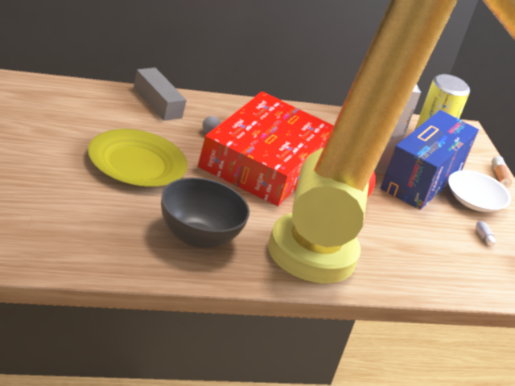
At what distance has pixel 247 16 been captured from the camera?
2.182 m

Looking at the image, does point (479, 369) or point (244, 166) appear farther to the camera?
point (479, 369)

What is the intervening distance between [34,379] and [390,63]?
142.9 centimetres

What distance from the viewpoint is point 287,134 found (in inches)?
73.38

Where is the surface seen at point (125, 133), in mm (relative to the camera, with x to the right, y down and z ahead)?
(-208, -95, 1839)

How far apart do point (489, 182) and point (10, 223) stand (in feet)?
2.717

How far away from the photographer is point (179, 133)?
1.903 meters

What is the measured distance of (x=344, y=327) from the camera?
8.938 feet

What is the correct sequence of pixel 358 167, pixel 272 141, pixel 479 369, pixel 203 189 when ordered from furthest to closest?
pixel 479 369, pixel 272 141, pixel 203 189, pixel 358 167

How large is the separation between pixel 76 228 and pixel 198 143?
1.092ft

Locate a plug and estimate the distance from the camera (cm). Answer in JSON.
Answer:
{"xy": [485, 233], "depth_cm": 184.7}

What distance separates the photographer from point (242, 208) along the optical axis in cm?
168.8

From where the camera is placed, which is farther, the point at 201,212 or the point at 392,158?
the point at 392,158

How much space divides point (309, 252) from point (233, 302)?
0.460ft

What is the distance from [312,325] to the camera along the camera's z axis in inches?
106.24

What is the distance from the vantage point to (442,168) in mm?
1880

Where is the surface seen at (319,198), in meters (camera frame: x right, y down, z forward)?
(0.084, 0.007, 1.592)

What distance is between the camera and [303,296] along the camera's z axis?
162.9 cm
